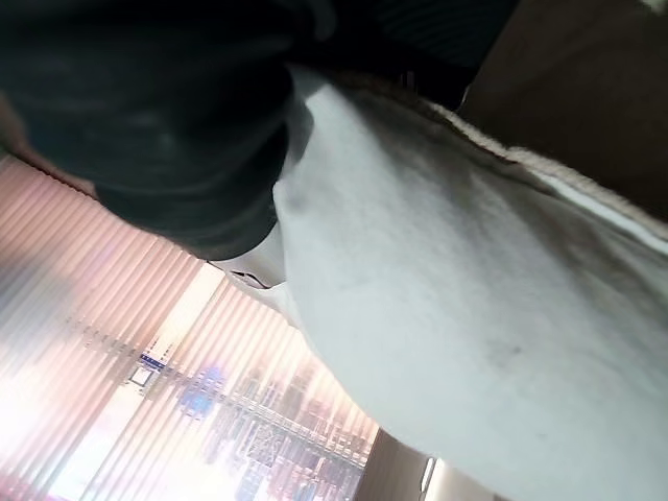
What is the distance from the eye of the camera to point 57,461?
55.04 inches

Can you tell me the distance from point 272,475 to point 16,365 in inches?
48.96

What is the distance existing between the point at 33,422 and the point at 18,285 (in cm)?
61.6

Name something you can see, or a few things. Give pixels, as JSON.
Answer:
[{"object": "duvet", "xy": [469, 344]}]

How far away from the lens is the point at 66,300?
1.56 meters

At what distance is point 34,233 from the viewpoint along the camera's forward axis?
1.60 metres

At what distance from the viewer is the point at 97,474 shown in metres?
1.41

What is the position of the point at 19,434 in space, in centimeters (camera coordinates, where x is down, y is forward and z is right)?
(71.1, 139.5, -126.5)

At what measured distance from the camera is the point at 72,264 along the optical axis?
1603 mm

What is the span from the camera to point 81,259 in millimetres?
1618

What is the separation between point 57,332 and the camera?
4.994 feet

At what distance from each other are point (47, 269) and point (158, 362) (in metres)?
0.69

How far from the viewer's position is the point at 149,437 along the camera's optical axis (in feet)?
4.87

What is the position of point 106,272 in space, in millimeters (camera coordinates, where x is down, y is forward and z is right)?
(28, 1625, -1029)

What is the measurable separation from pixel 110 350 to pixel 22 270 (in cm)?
55.7
